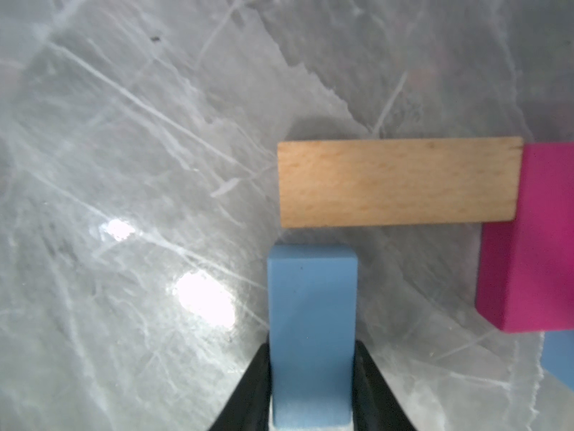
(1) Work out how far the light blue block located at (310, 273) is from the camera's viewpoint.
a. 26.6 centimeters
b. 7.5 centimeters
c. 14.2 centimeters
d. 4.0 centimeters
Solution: b
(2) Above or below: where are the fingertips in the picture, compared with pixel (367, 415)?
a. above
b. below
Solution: a
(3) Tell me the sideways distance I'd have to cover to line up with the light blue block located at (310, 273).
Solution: 0.2 centimeters to the left.
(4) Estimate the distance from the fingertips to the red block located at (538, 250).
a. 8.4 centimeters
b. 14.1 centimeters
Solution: a
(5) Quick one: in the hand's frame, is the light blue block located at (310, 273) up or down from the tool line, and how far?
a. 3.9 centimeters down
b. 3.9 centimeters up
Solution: b
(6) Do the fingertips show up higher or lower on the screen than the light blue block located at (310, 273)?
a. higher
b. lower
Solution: b
